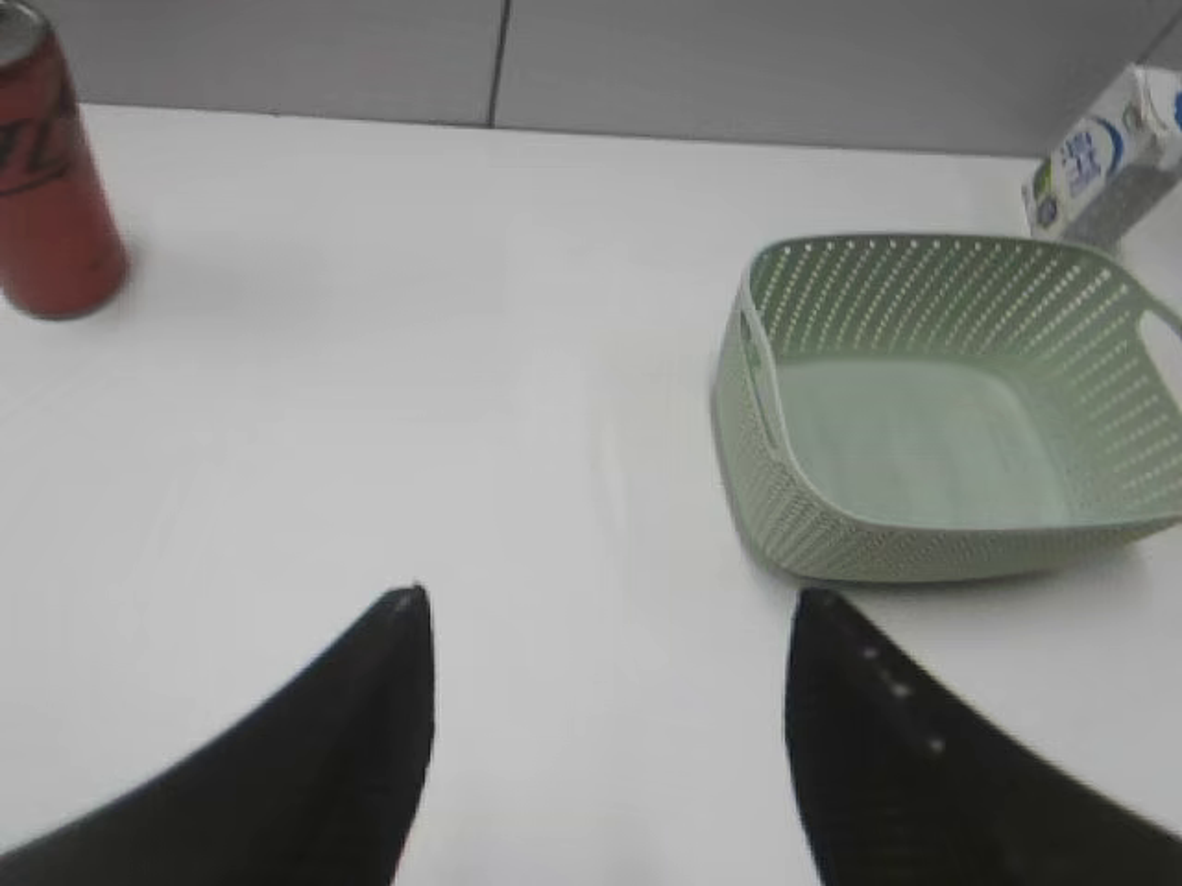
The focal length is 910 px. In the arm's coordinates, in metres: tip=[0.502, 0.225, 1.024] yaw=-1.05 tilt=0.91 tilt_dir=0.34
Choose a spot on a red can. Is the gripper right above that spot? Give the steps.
Red can: at (54, 174)
Spot straight below the gripper: (442, 844)
Offset right in the image ≈ -0.173 m
Offset up in the image ≈ 0.221 m
Image right, in the arm's axes = (cos(yaw), sin(yaw)) = (cos(-1.05), sin(-1.05)) = (0.498, -0.867)
Image up, in the arm's axes = (-sin(yaw), cos(yaw)) = (0.867, 0.498)
Move = offset right · image right + offset up · image up = -0.173 · (0.498, -0.867) + 0.221 · (0.867, 0.498) = (0.105, 0.260) m
Goal = tip + move = (0.502, 0.225) + (0.105, 0.260) = (0.607, 0.485) m
Length of the move = √(0.105² + 0.260²) = 0.280 m
Lined up (within 0.02 m)? 0.280 ≥ 0.02, so no
